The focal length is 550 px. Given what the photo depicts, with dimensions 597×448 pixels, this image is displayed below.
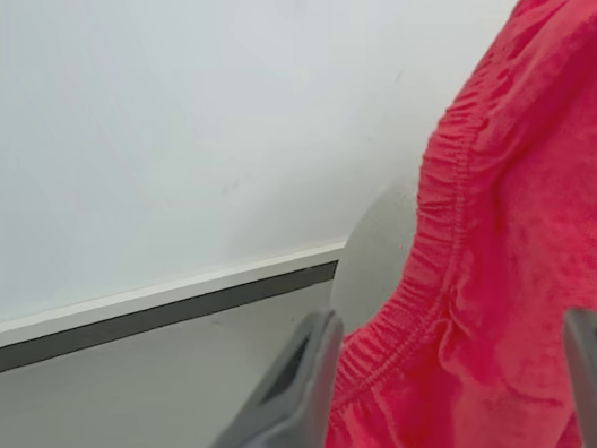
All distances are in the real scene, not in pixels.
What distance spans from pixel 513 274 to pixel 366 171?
0.723 meters

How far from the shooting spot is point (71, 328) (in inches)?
28.74

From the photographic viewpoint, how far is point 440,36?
0.786 m

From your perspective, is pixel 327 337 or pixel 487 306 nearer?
pixel 327 337

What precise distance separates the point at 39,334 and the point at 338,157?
0.431m

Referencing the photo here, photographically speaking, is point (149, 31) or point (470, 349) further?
point (149, 31)

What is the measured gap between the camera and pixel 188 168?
2.324ft

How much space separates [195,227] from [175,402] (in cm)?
21.8

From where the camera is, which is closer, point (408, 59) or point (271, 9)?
point (271, 9)

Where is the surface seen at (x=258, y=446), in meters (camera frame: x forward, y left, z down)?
(0.078, 0.006, 0.031)

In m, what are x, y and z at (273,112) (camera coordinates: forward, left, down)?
(0.726, 0.027, -0.136)

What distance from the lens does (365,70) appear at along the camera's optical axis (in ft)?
2.485

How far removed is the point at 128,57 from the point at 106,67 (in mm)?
23

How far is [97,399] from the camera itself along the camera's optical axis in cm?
70.4

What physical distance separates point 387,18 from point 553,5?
0.628 meters

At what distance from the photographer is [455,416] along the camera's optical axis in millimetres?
159

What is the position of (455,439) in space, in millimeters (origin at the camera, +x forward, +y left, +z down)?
(159, -47, 66)

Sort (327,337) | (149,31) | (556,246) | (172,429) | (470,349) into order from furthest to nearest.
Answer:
(172,429), (149,31), (470,349), (556,246), (327,337)

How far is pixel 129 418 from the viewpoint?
0.685m

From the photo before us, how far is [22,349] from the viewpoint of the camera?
721 mm

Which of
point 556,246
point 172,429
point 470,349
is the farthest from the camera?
point 172,429

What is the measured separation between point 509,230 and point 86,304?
67.6 cm

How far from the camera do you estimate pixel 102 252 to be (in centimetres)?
71.5
